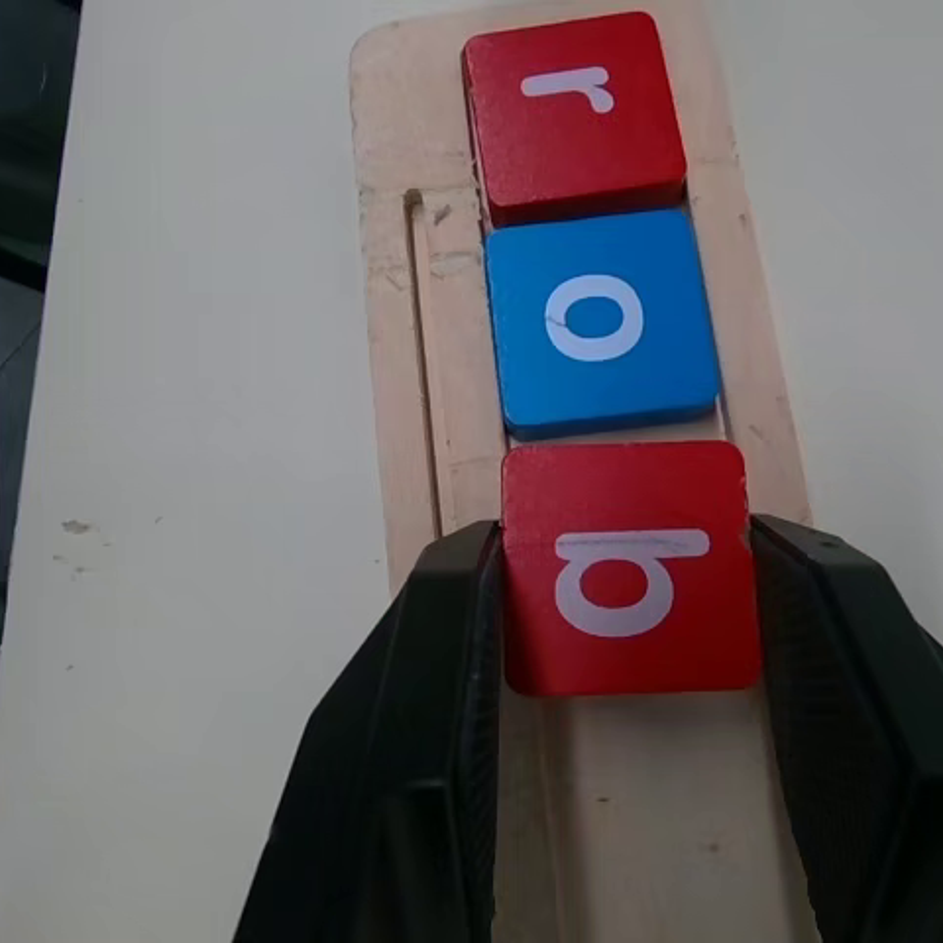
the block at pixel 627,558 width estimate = 0.030 meters
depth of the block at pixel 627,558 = 0.094 meters
